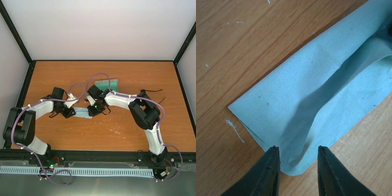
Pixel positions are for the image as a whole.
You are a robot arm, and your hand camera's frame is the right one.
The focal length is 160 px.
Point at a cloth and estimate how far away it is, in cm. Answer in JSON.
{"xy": [330, 102], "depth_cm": 11.2}
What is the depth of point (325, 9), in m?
0.119
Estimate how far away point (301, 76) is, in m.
0.111
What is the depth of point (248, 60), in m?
0.108
